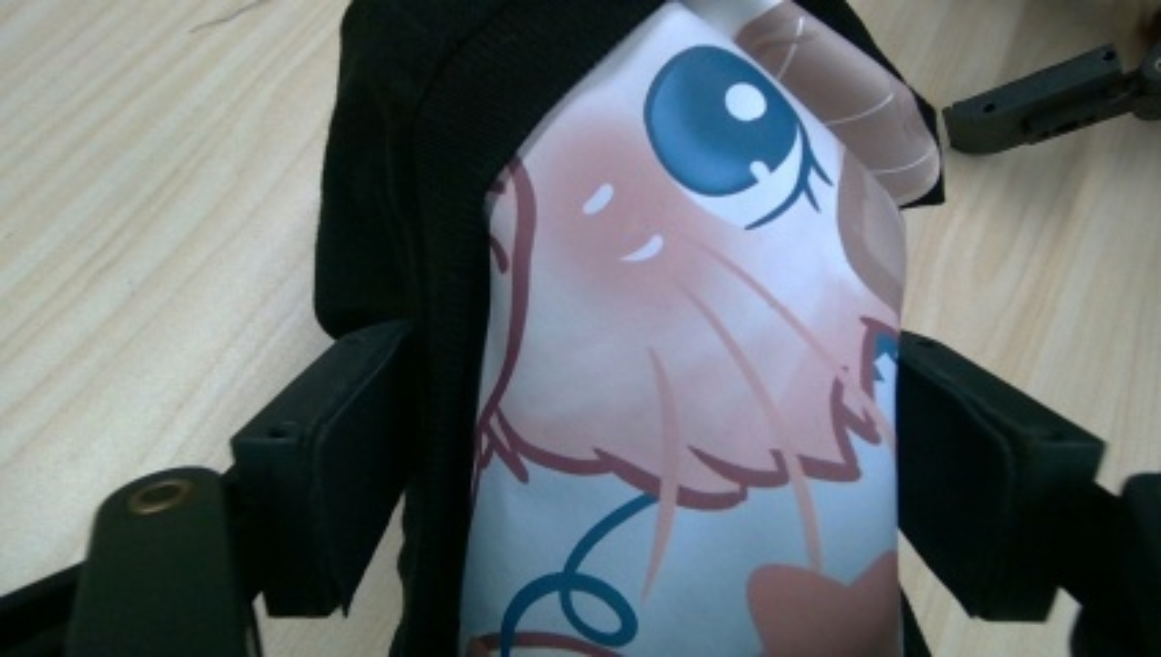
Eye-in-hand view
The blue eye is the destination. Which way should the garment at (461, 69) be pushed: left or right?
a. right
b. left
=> a.
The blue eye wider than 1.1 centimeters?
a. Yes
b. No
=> a.
